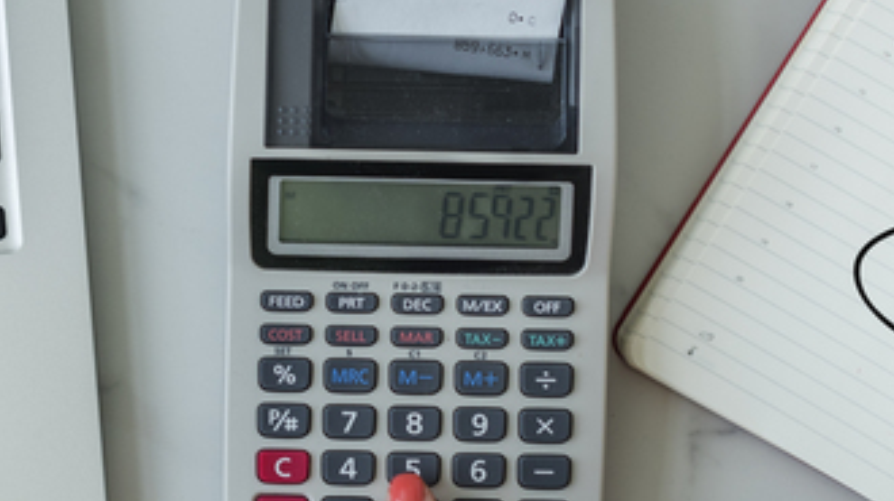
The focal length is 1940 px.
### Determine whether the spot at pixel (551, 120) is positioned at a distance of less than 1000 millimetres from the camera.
Yes

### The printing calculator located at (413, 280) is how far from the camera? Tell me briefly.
536 millimetres, roughly.

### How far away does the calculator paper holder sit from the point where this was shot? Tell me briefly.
Roughly 542 millimetres.

